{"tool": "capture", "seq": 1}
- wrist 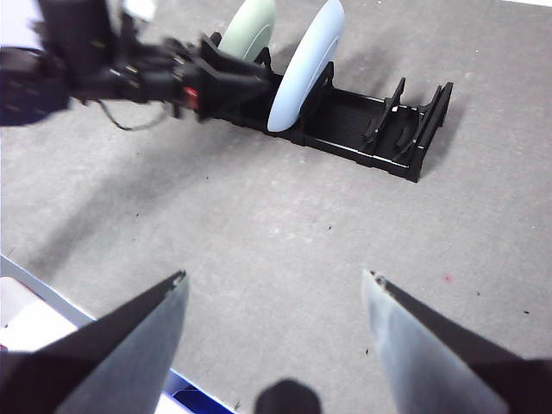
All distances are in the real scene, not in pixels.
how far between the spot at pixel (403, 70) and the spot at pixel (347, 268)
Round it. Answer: 36cm
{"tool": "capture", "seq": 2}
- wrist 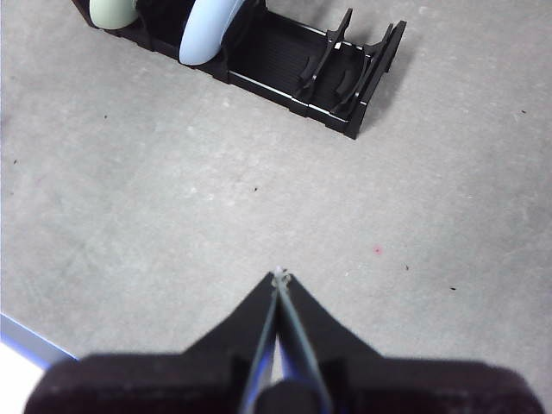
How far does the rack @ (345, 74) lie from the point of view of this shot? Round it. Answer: 50cm
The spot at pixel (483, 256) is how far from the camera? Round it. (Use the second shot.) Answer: 44cm
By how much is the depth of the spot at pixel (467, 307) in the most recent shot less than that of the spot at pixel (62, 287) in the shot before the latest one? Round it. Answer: 14cm
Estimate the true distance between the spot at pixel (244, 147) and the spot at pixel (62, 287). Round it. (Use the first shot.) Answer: 34cm
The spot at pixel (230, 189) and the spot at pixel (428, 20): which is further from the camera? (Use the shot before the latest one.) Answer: the spot at pixel (428, 20)
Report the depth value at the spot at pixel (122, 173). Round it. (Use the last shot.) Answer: 47cm
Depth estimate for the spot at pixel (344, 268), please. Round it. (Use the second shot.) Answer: 44cm
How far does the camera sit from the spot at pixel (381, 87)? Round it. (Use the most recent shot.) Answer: 50cm
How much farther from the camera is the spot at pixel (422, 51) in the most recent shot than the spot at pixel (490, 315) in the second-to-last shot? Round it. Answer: 7cm
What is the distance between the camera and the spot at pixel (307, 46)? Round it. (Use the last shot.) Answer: 52cm
